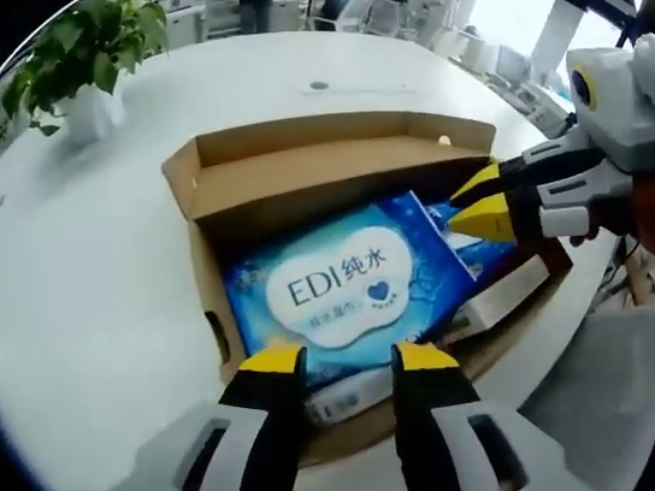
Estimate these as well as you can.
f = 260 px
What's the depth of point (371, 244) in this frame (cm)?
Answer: Somewhere near 19.0 centimeters.
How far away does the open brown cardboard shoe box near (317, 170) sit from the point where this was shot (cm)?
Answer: Depth: 20.1 centimeters.
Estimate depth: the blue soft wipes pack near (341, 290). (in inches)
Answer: Somewhere near 7.0 inches.
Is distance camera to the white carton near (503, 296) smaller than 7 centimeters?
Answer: no
